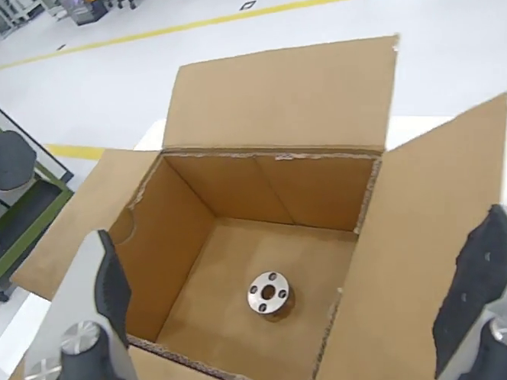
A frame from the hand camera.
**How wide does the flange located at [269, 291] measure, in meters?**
approximately 0.056 meters

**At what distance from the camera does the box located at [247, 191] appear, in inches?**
approximately 19.8 inches

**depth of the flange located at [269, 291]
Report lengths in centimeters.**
approximately 47.1 centimeters

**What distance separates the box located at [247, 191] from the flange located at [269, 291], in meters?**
approximately 0.138 meters

